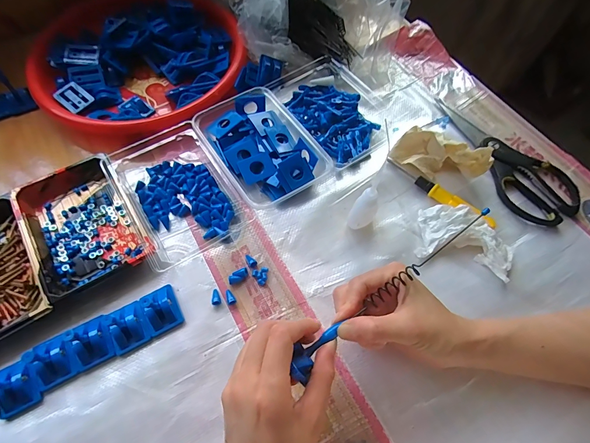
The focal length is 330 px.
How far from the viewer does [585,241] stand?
385 mm

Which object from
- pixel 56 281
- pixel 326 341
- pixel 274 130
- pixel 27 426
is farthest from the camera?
pixel 274 130

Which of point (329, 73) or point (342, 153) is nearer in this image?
point (342, 153)

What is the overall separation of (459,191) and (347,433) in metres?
0.30

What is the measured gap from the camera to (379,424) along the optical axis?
294mm

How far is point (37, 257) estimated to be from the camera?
1.144ft

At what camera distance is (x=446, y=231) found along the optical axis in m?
0.37

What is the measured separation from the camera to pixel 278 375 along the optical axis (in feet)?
0.74

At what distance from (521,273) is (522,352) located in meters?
0.10

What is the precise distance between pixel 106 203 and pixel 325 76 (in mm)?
348

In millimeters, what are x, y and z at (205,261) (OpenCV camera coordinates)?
(-100, 45, 369)

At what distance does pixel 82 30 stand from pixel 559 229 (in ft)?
2.39

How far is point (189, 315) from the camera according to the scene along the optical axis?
0.34 metres

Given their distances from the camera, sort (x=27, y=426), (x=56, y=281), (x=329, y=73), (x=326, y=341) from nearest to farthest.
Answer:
1. (x=326, y=341)
2. (x=27, y=426)
3. (x=56, y=281)
4. (x=329, y=73)

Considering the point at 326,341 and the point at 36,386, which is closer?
the point at 326,341

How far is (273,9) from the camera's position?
0.47 m

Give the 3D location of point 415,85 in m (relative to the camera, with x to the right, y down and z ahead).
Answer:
(0.185, -0.210, 0.507)

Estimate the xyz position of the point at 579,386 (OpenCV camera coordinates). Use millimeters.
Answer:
(255, 148, 295)

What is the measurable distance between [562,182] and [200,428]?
1.645 feet

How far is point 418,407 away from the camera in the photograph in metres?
0.30

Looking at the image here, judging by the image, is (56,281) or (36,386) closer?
(36,386)

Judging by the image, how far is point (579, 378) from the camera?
0.955ft

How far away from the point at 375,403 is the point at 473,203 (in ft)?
0.86
